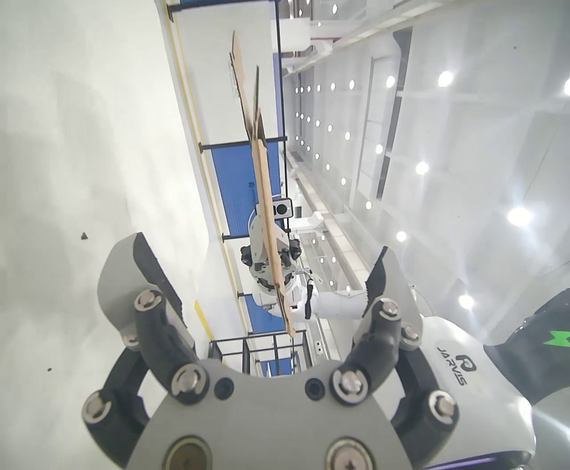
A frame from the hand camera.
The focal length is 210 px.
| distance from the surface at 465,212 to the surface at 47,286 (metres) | 5.06 |
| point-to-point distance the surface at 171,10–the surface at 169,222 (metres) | 2.96 |
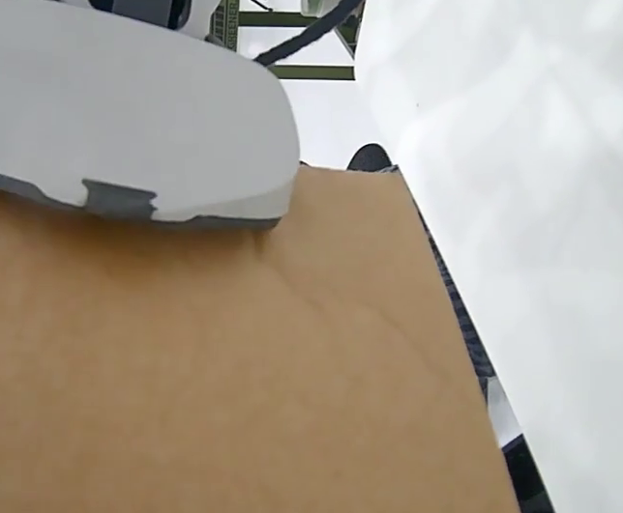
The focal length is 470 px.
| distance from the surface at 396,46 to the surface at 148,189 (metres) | 0.48 |
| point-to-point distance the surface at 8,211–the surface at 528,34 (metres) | 0.32 |
